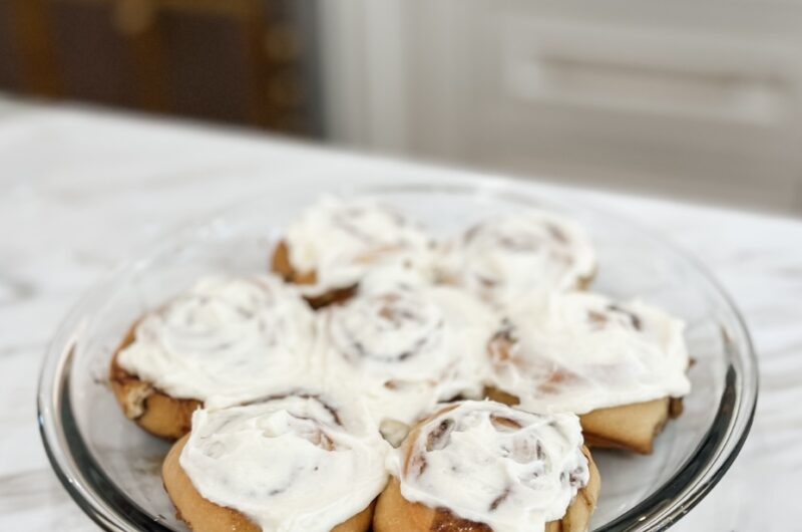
- Distance (the frosted cinnamon roll at 489,473, the frosting swirl at 224,339) (centimeters): 12.1
- camera depth of the cinnamon roll at 592,364 (centimeters): 49.7
- the frosted cinnamon roll at 489,473 distance to camera (centimeters): 44.4
- the frosting swirl at 224,339 depth value (centimeters): 51.6
